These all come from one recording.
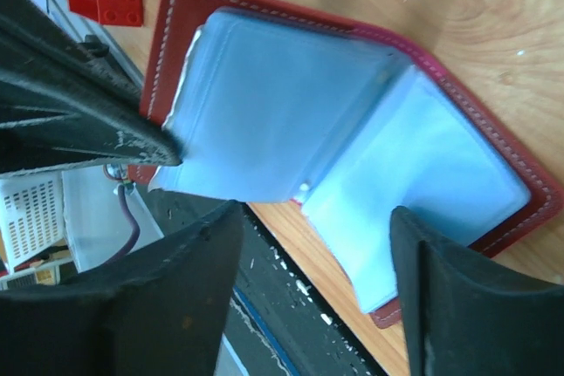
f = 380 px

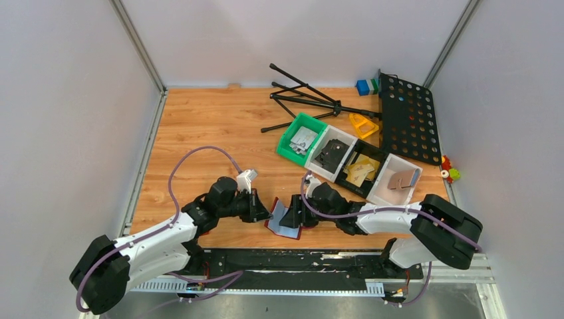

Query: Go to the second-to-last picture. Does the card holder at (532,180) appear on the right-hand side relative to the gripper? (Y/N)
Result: Y
